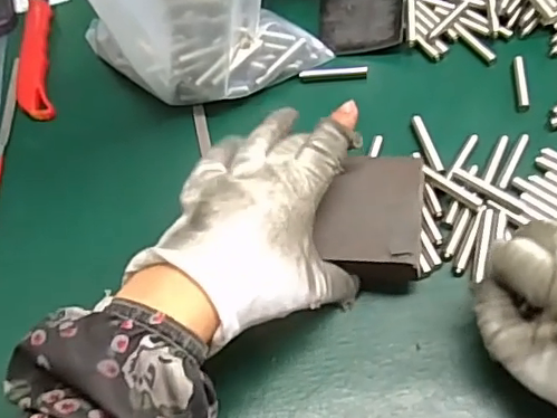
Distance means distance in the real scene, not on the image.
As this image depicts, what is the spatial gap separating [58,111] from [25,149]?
0.036 m

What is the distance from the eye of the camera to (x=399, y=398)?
1.083 feet

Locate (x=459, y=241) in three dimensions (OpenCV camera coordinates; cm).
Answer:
(10.8, 1.9, 37.1)

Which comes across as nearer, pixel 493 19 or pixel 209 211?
pixel 209 211

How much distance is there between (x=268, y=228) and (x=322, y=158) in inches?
2.13

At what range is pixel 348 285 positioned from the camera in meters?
0.351

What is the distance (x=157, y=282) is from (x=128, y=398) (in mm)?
52

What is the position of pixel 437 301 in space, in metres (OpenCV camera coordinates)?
(0.091, 0.052, 0.358)

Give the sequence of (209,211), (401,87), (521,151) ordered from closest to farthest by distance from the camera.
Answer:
(209,211), (521,151), (401,87)

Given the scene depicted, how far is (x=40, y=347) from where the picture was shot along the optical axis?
26.9cm

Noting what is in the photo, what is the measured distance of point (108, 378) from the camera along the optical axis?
256mm

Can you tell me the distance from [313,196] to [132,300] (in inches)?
4.08

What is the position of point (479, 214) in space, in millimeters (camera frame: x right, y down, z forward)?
(122, 3, 376)

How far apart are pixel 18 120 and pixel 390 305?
29.0 cm

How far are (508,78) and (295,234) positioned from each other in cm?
22.7

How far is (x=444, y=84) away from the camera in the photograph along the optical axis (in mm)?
452

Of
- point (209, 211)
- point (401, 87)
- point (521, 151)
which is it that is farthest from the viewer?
point (401, 87)

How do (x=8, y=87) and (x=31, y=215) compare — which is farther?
(x=8, y=87)

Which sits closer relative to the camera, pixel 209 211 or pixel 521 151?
pixel 209 211

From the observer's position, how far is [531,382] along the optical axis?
0.940 ft

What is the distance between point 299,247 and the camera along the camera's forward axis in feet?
1.052

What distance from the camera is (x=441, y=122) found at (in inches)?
16.98

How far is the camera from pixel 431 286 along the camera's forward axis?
36.6 centimetres
